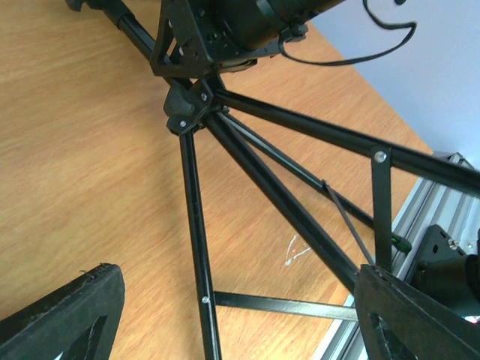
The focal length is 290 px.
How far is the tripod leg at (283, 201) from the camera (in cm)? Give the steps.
Real span ≈ 1.5 cm
Edge pixels: (277, 207), (291, 194)
Apparent span = √((291 − 277)² + (207 − 194)²) = 19 px
Depth = focal length × real span / apparent span = 290 × 1.5 / 19 = 22.9 cm
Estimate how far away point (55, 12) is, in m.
0.333
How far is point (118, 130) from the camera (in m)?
0.299
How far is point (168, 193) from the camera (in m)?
0.291
